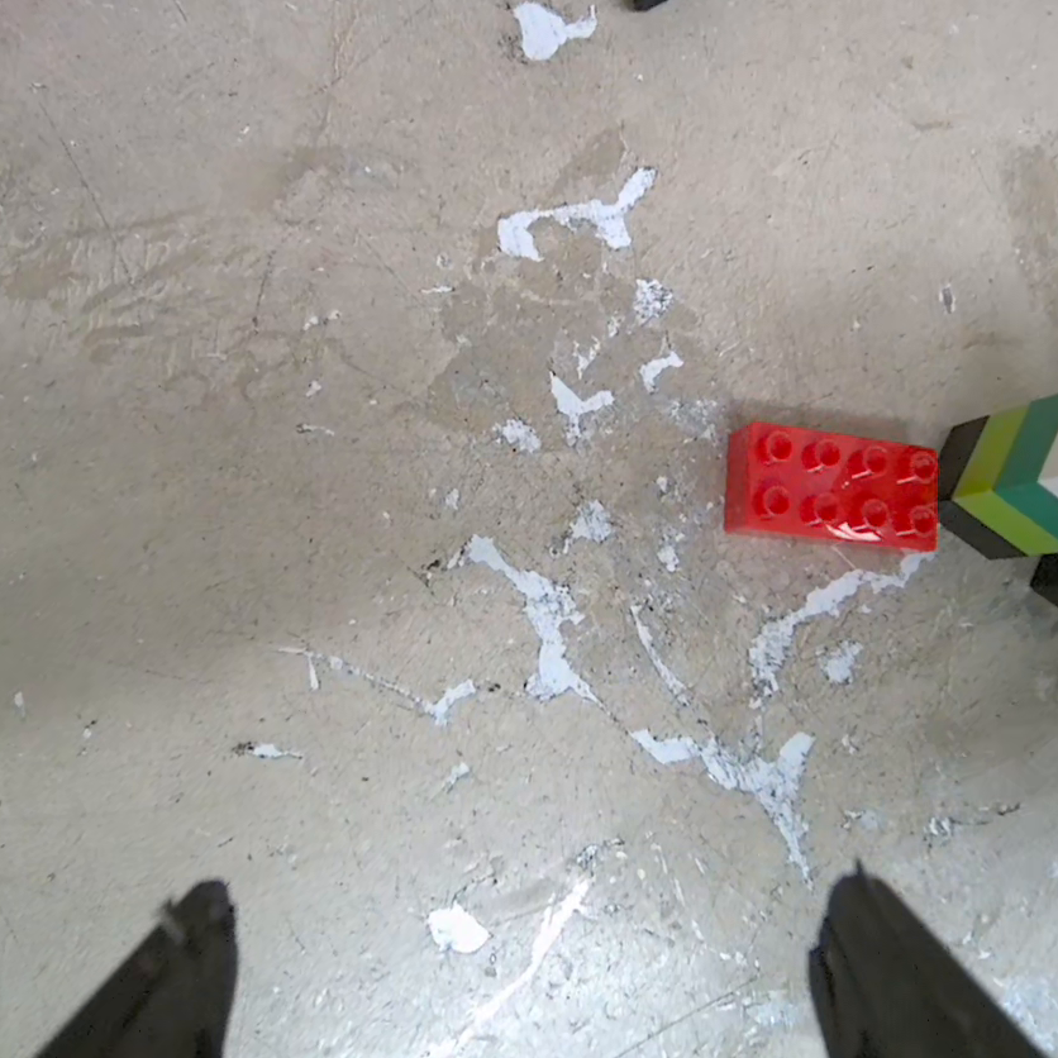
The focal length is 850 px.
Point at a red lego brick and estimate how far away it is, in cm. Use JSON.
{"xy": [824, 486], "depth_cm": 26.8}
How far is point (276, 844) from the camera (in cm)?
24.1
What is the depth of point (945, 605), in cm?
28.8
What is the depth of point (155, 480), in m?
0.252
